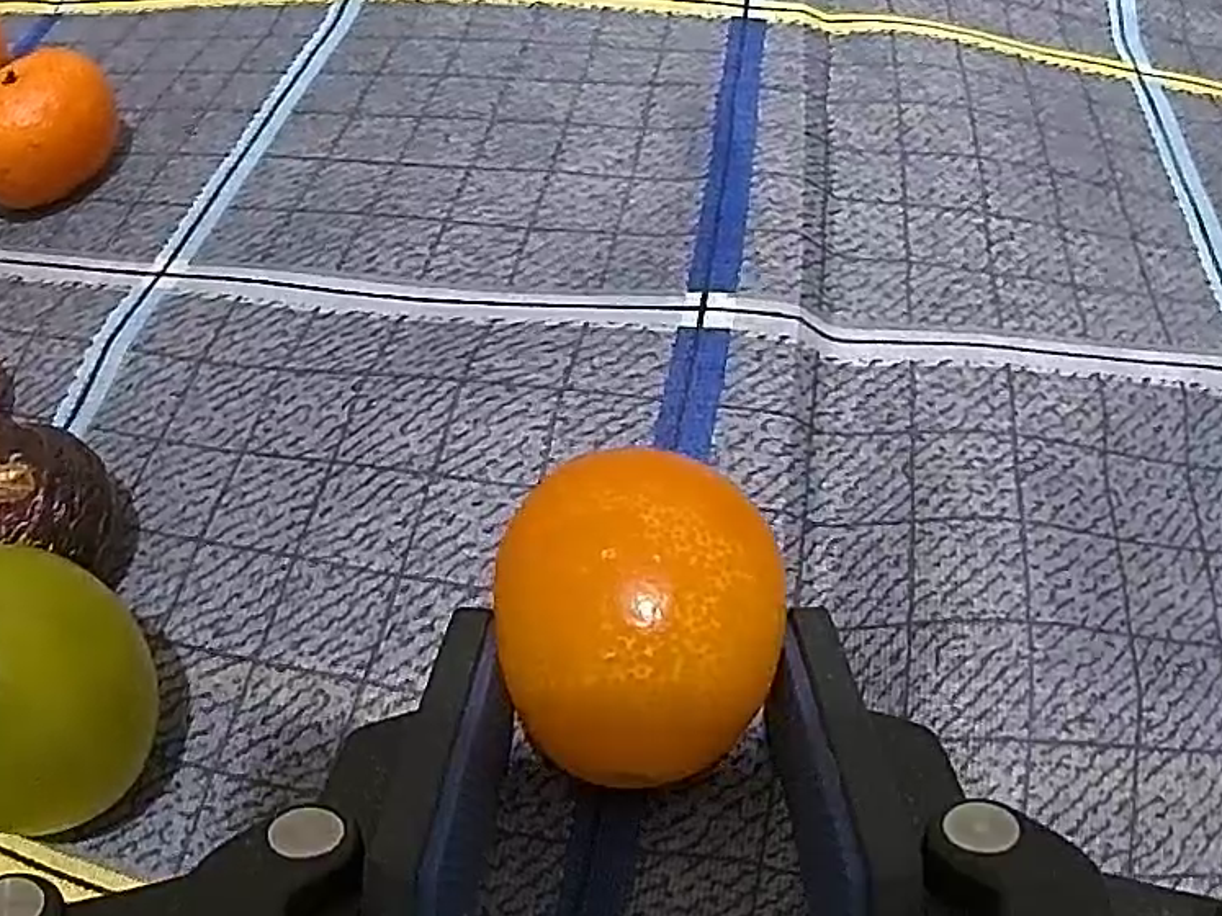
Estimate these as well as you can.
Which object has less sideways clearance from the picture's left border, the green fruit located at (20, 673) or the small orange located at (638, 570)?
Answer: The green fruit
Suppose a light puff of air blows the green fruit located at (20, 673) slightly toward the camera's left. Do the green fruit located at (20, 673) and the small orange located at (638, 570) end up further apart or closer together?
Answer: Further apart
